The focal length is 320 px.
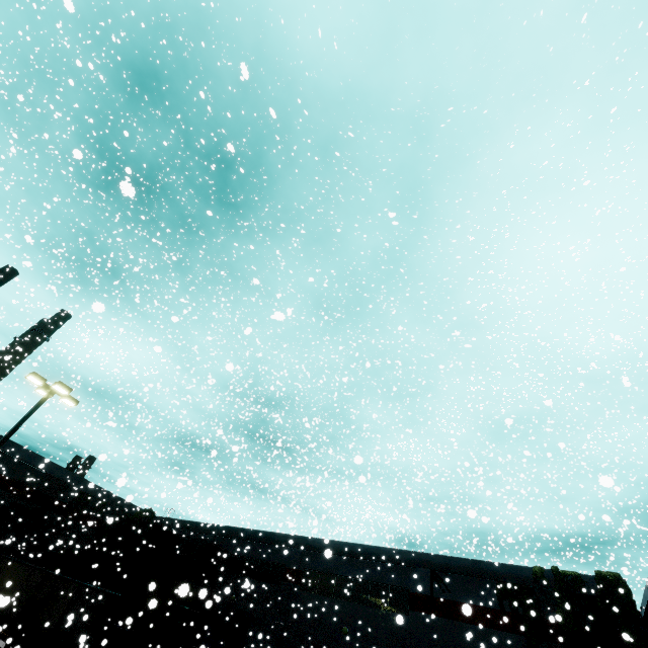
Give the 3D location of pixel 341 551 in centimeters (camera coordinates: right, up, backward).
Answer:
(146, -1874, -2672)

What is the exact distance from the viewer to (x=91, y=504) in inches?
1352

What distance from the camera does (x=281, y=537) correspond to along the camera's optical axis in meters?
30.0

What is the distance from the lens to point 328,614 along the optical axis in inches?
953

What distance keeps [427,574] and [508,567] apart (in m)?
5.37

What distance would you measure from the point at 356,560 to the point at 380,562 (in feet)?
6.47

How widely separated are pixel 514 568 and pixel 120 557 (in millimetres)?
26993

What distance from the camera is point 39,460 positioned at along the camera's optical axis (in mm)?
31312

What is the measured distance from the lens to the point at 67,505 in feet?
107

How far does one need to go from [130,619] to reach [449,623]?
20578 millimetres

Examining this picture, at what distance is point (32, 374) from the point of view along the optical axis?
1498 centimetres

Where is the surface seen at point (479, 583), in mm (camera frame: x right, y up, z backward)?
(10306, -17221, -21484)

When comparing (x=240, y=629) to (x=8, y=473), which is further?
(x=8, y=473)

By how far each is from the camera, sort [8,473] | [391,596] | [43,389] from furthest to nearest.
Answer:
[8,473] > [391,596] > [43,389]

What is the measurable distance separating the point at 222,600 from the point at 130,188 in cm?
3689

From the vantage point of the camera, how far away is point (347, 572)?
2559cm

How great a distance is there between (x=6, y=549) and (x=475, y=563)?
1529 inches

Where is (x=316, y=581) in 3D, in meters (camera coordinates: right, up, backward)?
(-0.62, -20.91, -26.30)

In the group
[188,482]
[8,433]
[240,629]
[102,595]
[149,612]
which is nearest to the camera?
[188,482]

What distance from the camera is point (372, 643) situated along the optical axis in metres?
21.9

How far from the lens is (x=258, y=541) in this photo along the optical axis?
30.8 meters

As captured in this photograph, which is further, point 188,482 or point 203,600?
point 203,600

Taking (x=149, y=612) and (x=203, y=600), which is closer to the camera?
(x=149, y=612)
